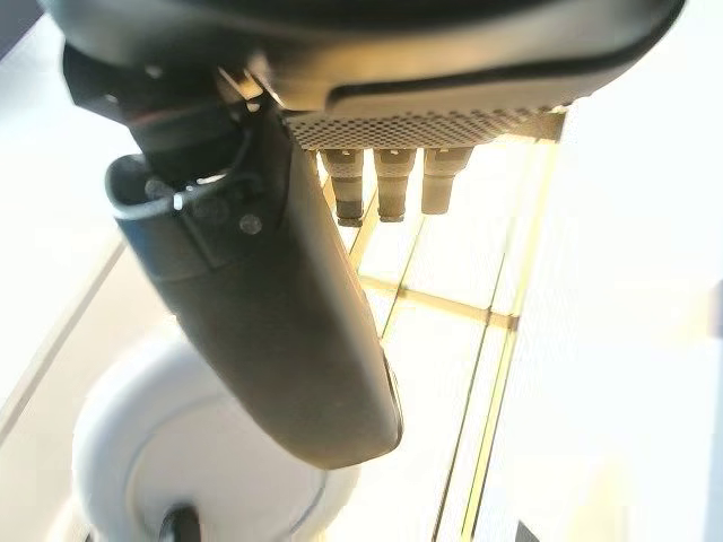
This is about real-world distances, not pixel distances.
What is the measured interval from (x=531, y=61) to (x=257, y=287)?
57 millimetres

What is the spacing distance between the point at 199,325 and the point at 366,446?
2.14 inches

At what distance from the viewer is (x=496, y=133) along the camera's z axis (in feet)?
0.247

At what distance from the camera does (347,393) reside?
8.2 centimetres

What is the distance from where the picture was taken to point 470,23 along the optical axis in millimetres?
44

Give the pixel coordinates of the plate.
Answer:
(148, 451)

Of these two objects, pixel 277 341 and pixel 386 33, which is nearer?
pixel 386 33

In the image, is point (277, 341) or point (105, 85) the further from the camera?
point (277, 341)

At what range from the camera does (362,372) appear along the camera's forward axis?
8.1 cm

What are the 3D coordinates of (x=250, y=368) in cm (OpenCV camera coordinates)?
(-2.5, 1.9, 7.8)

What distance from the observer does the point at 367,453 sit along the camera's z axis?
0.095m

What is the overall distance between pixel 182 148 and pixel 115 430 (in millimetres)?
204

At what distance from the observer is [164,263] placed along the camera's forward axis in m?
0.062

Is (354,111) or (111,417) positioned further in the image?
(111,417)

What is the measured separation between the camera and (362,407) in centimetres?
8.5

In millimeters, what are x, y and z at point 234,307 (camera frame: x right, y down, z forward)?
(-25, 5, 67)

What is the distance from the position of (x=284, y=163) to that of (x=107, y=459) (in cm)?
21.8

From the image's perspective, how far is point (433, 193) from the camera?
5.98 inches
